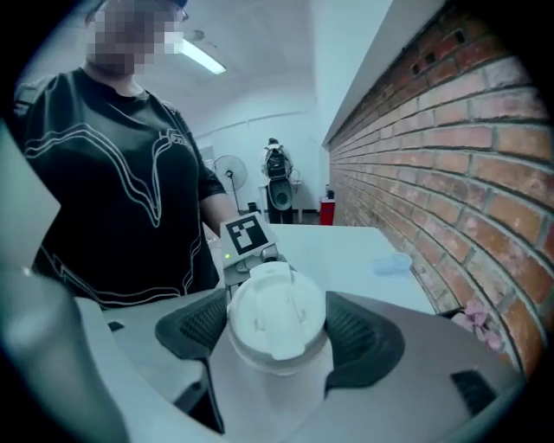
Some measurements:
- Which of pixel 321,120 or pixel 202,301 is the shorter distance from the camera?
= pixel 202,301
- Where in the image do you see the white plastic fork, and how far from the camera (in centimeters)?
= Not in the image
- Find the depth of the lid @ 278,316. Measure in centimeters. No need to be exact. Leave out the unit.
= 8
